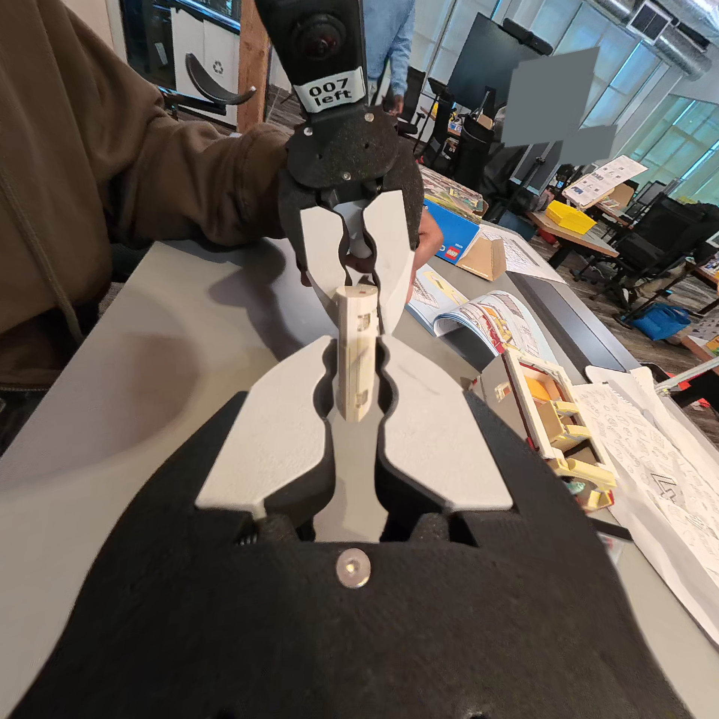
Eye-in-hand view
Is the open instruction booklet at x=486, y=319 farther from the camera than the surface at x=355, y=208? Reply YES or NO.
YES
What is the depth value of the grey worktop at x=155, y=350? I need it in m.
The camera's distance to the grey worktop at x=155, y=350 comes out to 0.235 meters.
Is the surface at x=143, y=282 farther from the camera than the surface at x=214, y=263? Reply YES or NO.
NO
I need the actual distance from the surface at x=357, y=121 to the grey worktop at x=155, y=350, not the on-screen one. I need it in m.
A straight line from the surface at x=357, y=121 to the grey worktop at x=155, y=350 would be 0.218 meters long.
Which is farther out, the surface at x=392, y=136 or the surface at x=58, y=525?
Comparing the surface at x=392, y=136 with the surface at x=58, y=525, the object at greater depth is the surface at x=392, y=136.
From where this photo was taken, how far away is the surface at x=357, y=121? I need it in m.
The surface at x=357, y=121 lies at roughly 0.192 meters from the camera.
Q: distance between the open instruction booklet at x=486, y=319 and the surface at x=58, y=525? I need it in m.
The real-world distance between the open instruction booklet at x=486, y=319 and the surface at x=58, y=525 is approximately 0.389 meters.
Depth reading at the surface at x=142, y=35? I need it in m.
In this image, the depth of the surface at x=142, y=35 is roughly 3.080 meters.
